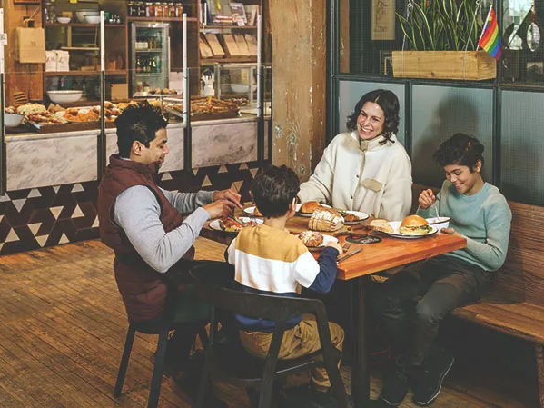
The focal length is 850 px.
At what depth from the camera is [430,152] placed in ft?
15.0

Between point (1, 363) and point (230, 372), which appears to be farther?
point (1, 363)

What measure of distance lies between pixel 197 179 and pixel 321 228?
147 inches

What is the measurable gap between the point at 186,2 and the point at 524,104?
16.8 ft

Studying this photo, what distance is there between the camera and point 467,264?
376cm

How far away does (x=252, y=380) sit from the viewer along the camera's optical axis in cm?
287

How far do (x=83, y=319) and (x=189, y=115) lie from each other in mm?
2572

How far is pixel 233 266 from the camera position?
316cm

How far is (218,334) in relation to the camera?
10.7ft

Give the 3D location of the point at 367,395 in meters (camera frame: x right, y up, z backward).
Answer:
(0.40, -0.80, -3.54)

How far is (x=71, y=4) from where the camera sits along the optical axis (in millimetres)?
7777

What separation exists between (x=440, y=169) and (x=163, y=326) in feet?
6.20

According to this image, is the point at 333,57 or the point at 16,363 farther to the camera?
the point at 333,57

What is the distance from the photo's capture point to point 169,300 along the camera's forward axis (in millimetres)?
3400

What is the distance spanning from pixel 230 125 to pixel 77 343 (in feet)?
10.6

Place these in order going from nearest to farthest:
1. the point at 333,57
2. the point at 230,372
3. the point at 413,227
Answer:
the point at 230,372
the point at 413,227
the point at 333,57

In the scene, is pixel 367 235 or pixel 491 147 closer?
pixel 367 235

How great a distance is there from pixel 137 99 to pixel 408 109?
3018mm

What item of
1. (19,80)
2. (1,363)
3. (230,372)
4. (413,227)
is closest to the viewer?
(230,372)

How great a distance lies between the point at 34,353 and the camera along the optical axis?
430cm

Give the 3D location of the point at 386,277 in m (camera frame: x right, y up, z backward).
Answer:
(0.56, -0.36, -4.16)

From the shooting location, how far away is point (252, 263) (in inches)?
118

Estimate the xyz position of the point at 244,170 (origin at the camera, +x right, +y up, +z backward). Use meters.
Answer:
(-0.25, 0.30, -7.63)
